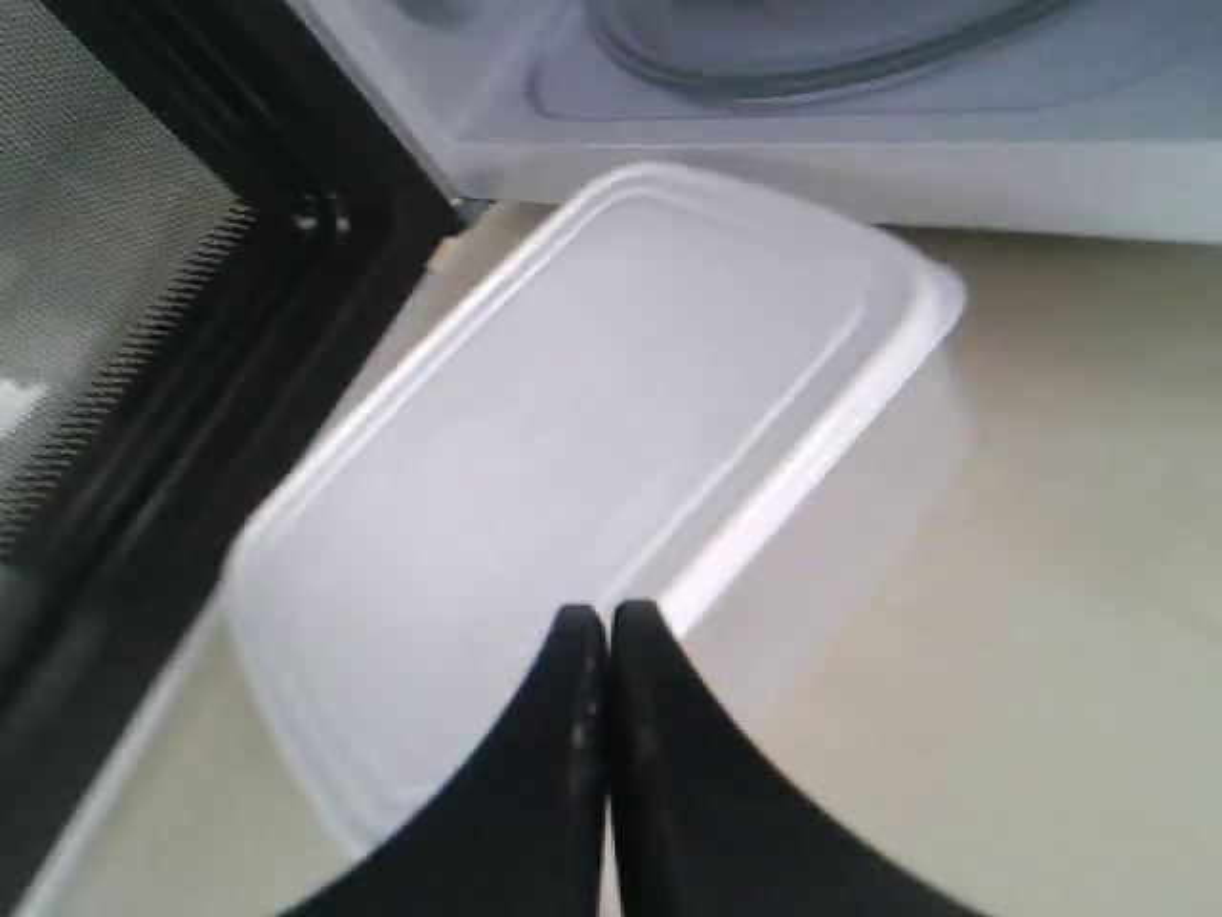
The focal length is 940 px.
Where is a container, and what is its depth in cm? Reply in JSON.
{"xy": [634, 415], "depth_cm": 23.2}
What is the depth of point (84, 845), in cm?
32.5
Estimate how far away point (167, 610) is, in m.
0.348
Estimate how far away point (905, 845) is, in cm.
19.9
